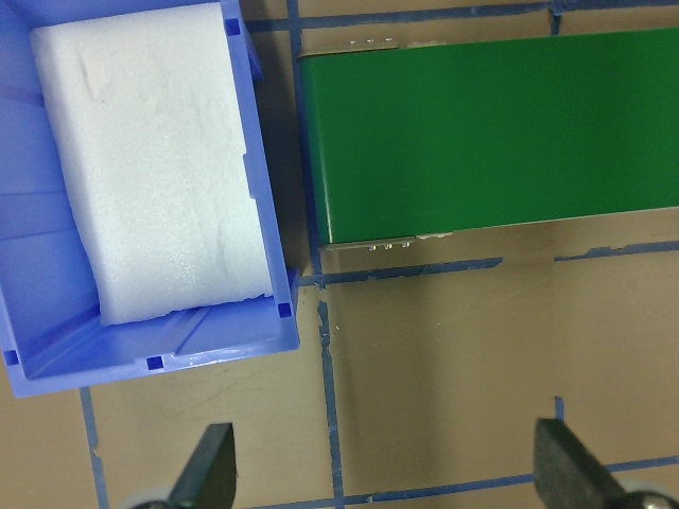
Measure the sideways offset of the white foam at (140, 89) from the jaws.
It's 7.3 inches to the left.

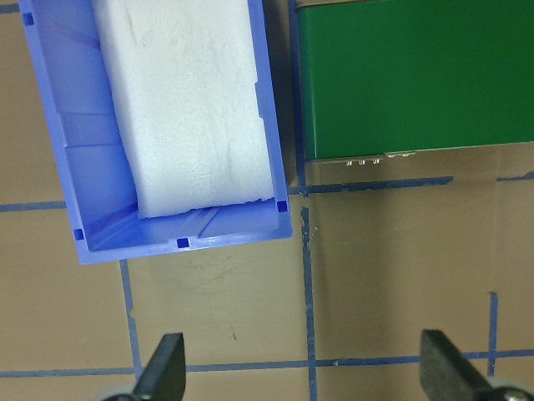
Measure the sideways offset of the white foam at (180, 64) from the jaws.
It's 4.5 inches to the left.

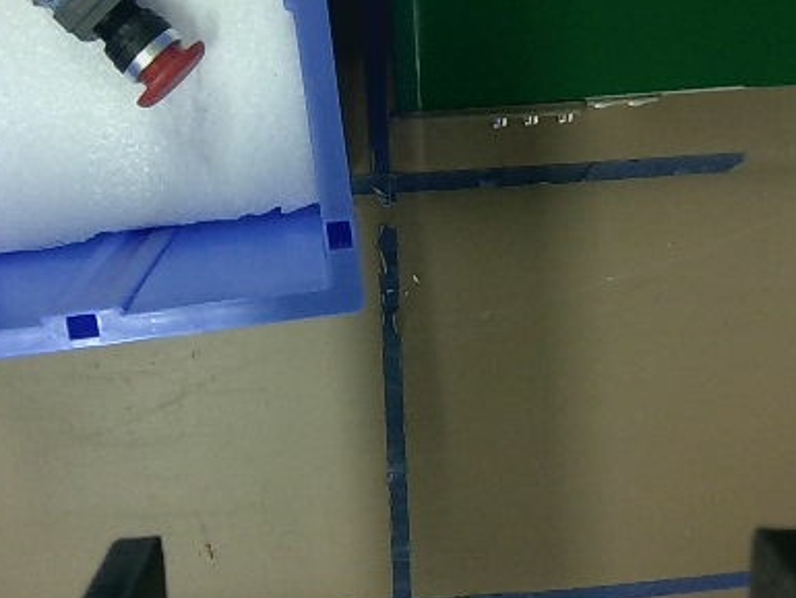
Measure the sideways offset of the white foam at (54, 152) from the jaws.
It's 6.3 inches to the left.

